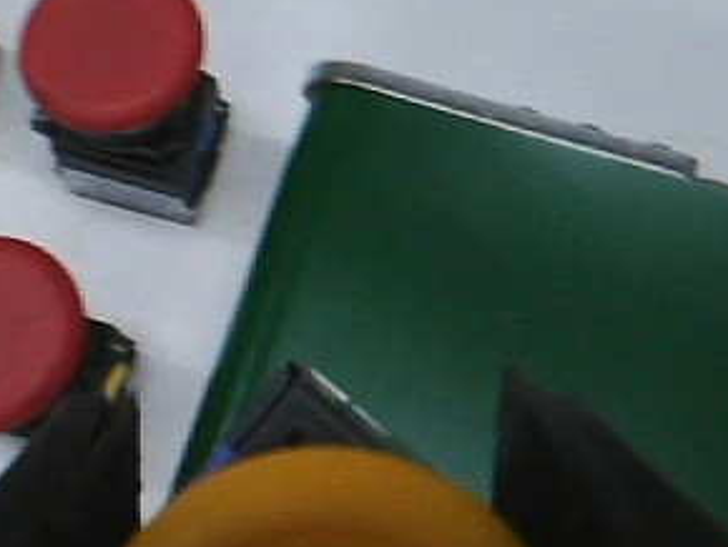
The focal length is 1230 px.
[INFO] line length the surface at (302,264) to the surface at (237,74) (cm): 9.8
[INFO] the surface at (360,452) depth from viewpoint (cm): 10.4
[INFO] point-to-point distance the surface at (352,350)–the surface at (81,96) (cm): 7.3
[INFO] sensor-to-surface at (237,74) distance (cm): 32.2
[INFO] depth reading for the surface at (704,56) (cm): 32.9
